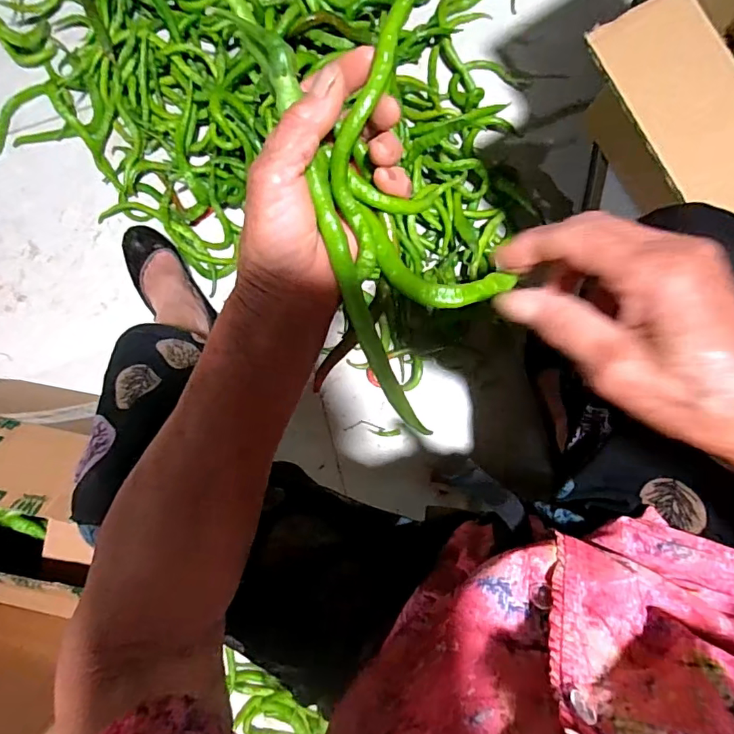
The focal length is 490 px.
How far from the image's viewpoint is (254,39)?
0.249 metres

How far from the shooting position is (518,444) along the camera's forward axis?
0.702 meters

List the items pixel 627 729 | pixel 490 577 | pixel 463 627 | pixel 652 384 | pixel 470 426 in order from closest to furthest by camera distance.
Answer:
pixel 652 384
pixel 627 729
pixel 463 627
pixel 490 577
pixel 470 426

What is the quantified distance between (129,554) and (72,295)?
25.72 inches

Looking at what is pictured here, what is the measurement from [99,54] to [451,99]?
518 mm

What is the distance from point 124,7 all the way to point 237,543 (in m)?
0.813

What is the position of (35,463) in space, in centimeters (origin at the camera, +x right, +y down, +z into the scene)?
(-33.4, 9.7, 49.2)

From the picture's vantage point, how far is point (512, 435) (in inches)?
27.78

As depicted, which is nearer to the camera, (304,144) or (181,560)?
(304,144)

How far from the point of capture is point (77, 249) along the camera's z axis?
767 millimetres

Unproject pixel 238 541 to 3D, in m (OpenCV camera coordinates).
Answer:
(-0.077, 0.104, 0.291)

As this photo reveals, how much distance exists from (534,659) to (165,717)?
0.651 feet

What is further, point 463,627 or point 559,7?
point 559,7

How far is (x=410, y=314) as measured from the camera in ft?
2.328

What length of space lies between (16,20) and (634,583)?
1.080 metres

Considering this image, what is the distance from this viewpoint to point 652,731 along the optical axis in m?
0.234

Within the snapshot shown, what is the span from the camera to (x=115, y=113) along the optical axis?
2.442ft

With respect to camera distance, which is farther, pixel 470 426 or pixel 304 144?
pixel 470 426

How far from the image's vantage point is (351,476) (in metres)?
0.731

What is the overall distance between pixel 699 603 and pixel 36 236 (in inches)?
37.15

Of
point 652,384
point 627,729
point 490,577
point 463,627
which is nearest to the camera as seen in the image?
point 652,384

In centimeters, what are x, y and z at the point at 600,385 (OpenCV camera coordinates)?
(10.3, 0.8, 21.6)

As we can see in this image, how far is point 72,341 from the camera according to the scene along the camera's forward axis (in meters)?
0.769
